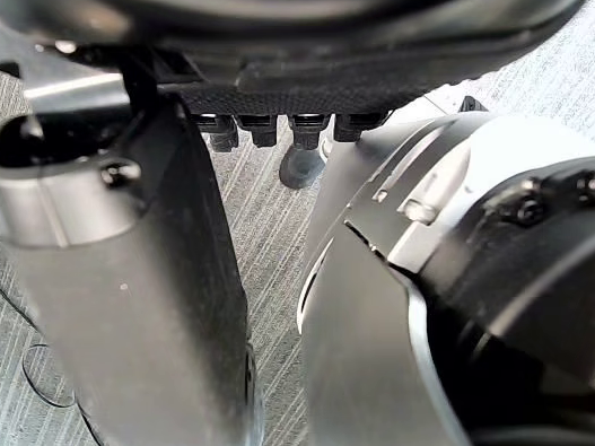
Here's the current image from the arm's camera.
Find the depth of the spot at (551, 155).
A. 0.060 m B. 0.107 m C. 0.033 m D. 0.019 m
B
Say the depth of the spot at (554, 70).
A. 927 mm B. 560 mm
B
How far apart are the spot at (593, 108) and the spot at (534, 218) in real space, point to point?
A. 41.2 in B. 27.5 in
B
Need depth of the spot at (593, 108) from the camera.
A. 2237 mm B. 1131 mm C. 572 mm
C
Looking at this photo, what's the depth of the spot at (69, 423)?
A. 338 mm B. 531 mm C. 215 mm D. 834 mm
D
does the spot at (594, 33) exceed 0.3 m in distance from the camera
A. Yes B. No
A
